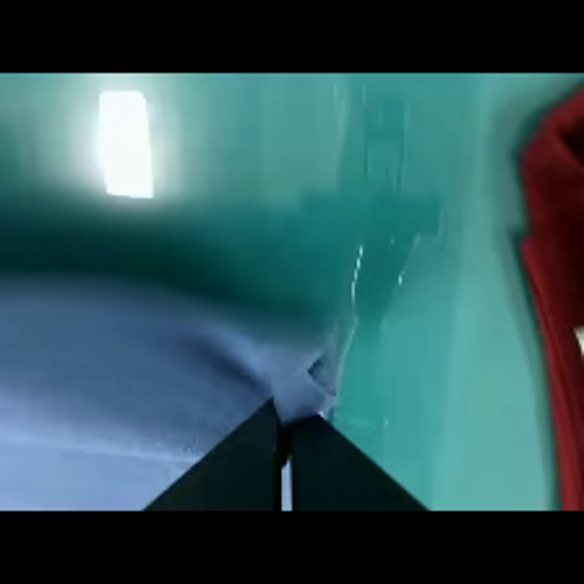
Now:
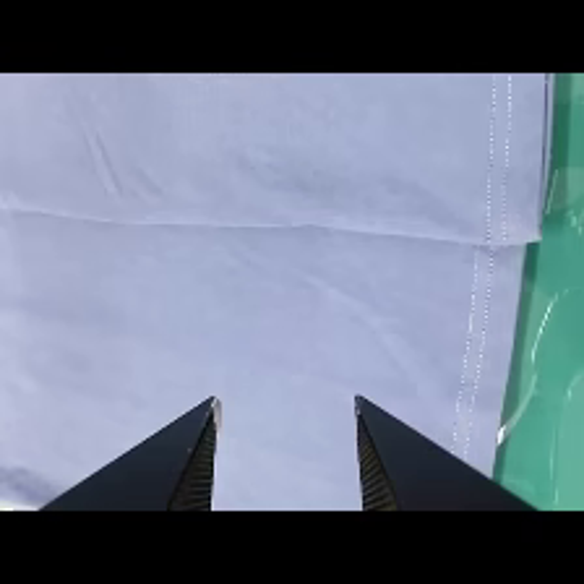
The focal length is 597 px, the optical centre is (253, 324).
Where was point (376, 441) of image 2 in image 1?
on the gripper
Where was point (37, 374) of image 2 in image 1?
out of view
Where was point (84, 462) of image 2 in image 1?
out of view
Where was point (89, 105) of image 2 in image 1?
out of view
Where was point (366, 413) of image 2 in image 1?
on the gripper
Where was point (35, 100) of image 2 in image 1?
out of view
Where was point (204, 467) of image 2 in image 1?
on the gripper
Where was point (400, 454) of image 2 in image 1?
on the gripper
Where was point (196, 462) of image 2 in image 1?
on the gripper
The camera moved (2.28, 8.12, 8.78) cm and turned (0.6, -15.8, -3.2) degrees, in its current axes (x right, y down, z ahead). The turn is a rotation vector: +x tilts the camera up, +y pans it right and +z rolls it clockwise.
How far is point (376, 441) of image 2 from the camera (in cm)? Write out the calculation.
Same point in image 1: it moves with the camera, so can't triangulate
Depth by eye ≈ 13.6 cm
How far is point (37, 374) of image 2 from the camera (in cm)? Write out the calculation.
Same point in image 1: out of view, so can't triangulate
Depth by eye ≈ 40.5 cm
